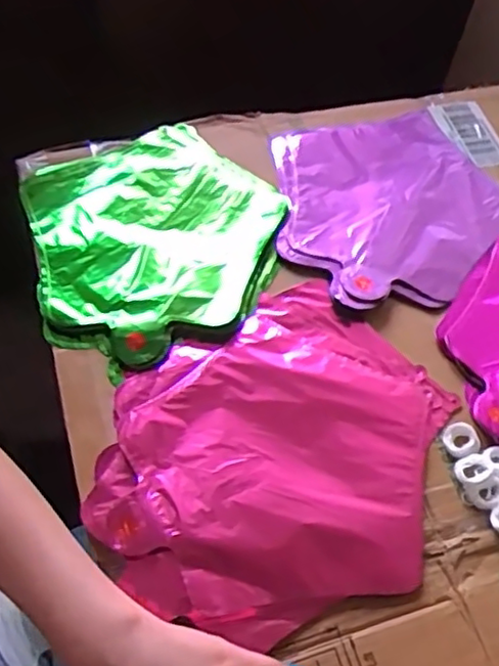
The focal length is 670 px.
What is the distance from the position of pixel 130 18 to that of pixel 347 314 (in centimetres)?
65.4

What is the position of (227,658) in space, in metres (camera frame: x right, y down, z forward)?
(-0.013, 0.194, 0.396)

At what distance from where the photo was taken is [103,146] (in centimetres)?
71.5

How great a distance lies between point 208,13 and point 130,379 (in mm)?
698

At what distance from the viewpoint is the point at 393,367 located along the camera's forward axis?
0.578 meters

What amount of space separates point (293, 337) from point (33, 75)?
2.347ft

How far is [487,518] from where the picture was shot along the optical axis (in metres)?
0.515

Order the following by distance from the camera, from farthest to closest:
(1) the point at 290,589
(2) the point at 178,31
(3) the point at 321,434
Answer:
(2) the point at 178,31
(3) the point at 321,434
(1) the point at 290,589

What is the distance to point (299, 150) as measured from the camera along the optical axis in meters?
0.729

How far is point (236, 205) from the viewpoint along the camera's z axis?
655 millimetres

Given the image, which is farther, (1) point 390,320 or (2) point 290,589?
(1) point 390,320

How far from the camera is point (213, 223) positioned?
2.098 feet

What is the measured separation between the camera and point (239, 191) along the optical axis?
0.660m

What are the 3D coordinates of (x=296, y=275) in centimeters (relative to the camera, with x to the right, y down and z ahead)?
(4.4, -5.3, 63.1)

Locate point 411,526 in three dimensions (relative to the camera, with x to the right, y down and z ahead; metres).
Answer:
(0.123, 0.146, 0.503)

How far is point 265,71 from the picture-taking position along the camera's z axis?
110.0 cm

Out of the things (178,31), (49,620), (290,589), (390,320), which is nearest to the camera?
(49,620)

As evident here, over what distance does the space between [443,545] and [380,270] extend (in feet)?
0.829

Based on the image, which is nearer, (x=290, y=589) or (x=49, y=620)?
(x=49, y=620)

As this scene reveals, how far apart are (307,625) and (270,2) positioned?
900 millimetres

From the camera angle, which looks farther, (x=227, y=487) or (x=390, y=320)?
(x=390, y=320)

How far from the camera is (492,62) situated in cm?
112.8

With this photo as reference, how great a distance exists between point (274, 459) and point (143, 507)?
10.7 centimetres
